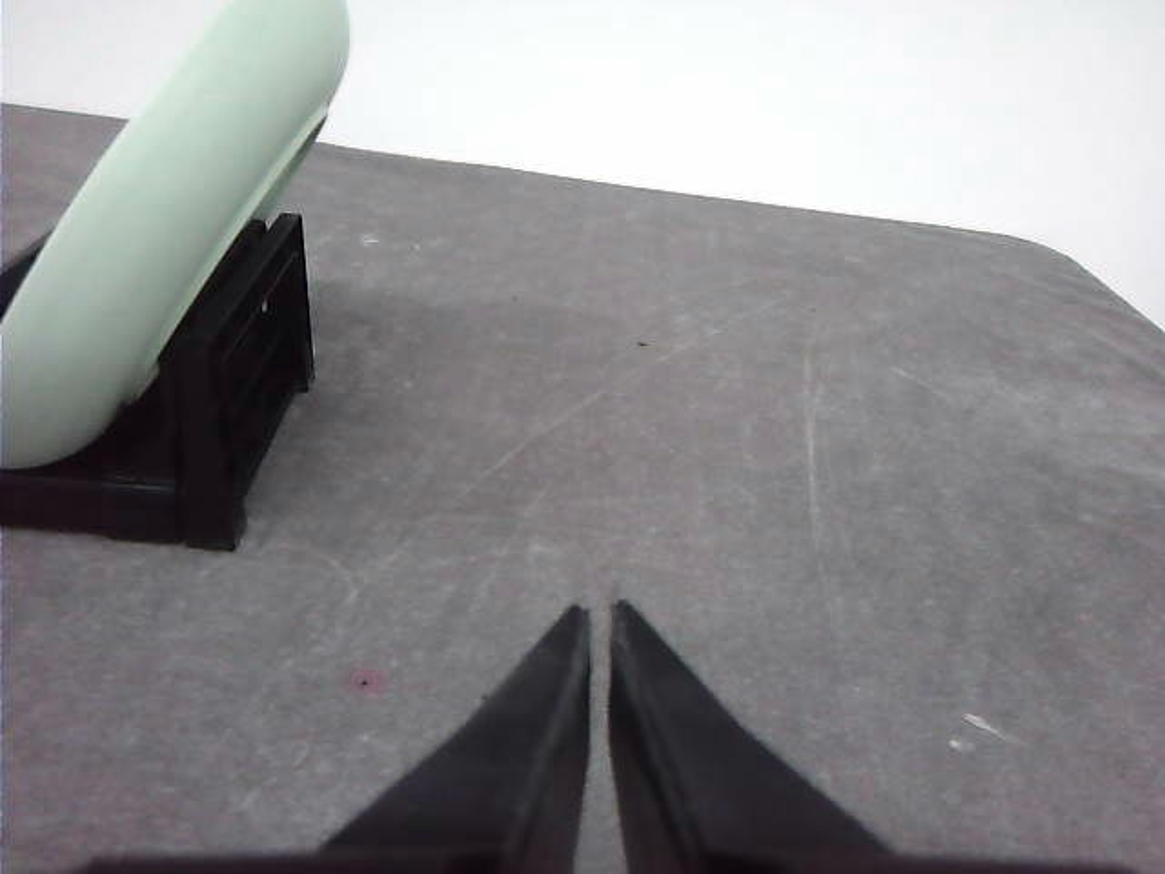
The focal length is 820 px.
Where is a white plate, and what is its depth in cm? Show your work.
Pixel: (208, 155)
Edge pixels: (91, 176), (217, 263)
Span in pixels = sqrt((217 - 91)^2 + (263 - 176)^2) = 153 px
Physical span: about 4.1 cm
Depth = focal length * physical span / span in pixels = 820 * 4.1 / 153 = 22.0 cm
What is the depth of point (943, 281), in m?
0.603
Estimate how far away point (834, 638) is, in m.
0.288
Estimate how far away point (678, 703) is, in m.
0.091
